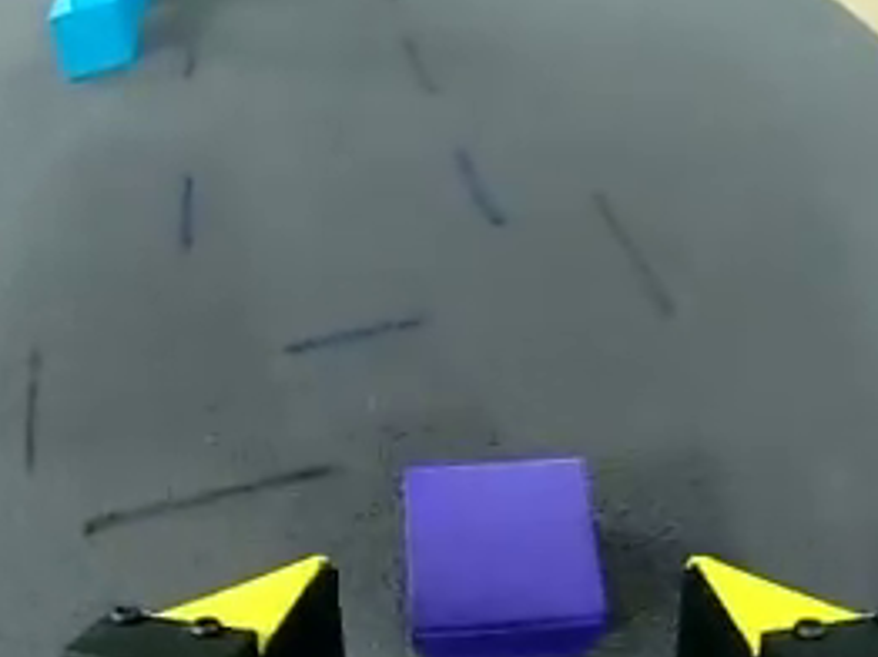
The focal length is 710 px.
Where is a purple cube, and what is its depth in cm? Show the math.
Pixel: (500, 531)
Edge pixels: (408, 567), (599, 559)
Span in pixels = sqrt((599 - 408)**2 + (567 - 559)**2) = 191 px
Actual span ~ 3.0 cm
Distance = focal length * actual span / span in pixels = 710 * 3.0 / 191 = 11.2 cm
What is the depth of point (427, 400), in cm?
15.6
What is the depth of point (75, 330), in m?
0.159
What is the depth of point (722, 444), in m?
0.154
